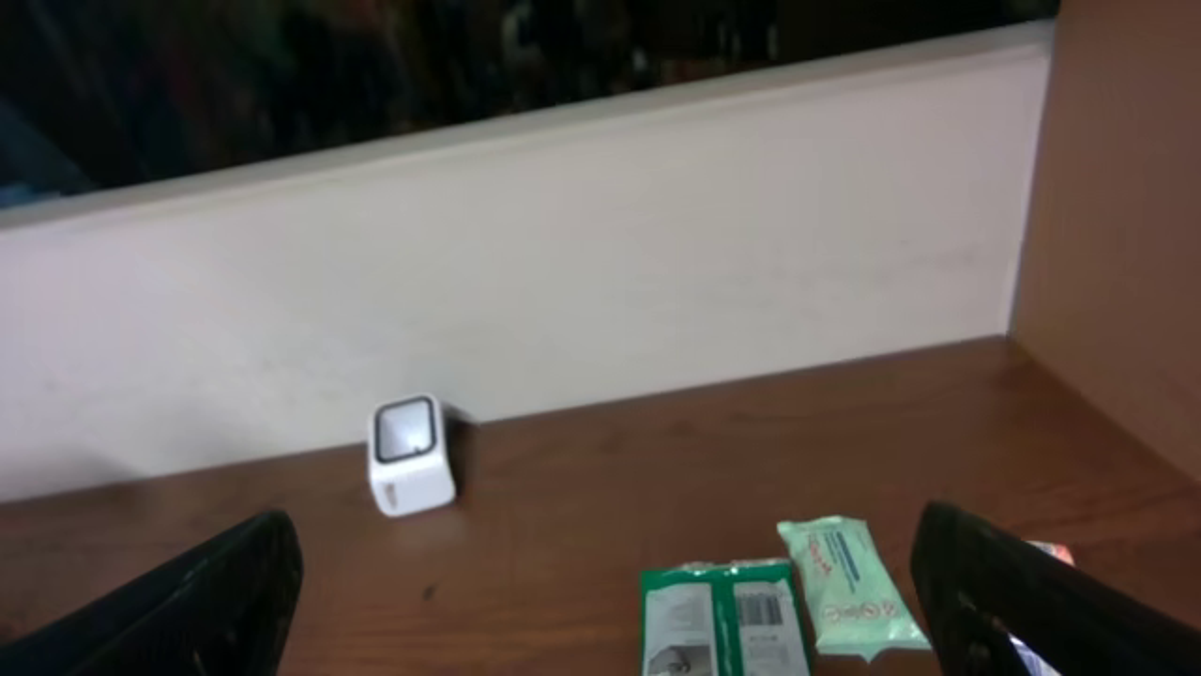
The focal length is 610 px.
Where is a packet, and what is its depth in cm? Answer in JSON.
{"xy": [719, 609], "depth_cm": 52.5}
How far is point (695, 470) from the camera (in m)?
0.698
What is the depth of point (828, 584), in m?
0.518
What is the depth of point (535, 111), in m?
0.699
